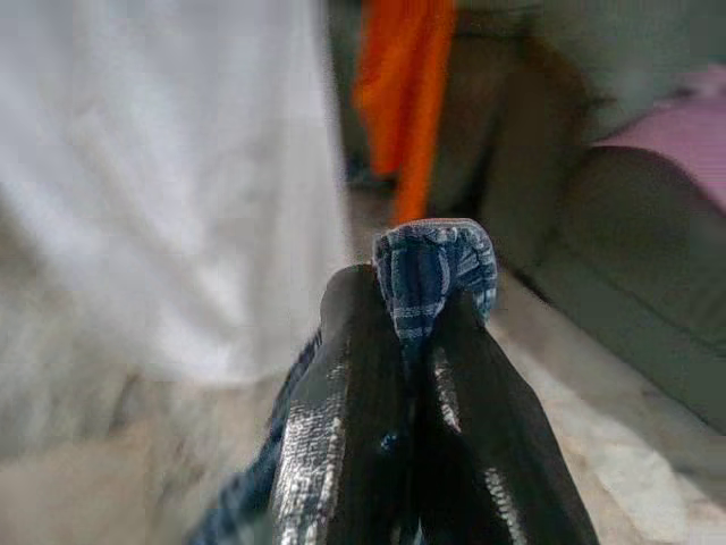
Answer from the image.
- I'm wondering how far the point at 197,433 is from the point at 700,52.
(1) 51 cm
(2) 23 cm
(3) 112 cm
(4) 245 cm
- 3
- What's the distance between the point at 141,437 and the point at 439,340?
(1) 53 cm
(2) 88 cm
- 2
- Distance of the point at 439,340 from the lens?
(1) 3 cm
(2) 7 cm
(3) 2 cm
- 2
